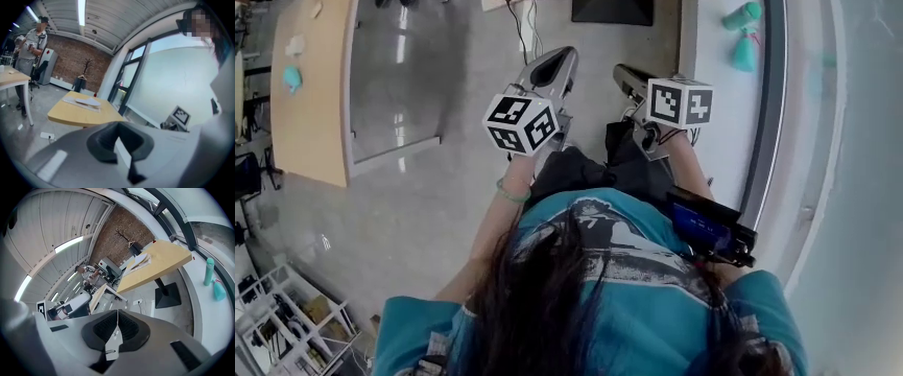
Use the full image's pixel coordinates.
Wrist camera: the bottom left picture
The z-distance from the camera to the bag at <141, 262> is 46 centimeters.
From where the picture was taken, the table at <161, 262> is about 28 centimeters away.
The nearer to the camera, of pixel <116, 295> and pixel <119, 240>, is pixel <116, 295>.
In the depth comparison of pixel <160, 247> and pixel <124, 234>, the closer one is pixel <160, 247>.
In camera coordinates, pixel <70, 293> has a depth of 437 centimeters.
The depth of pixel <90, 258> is 396 centimeters.
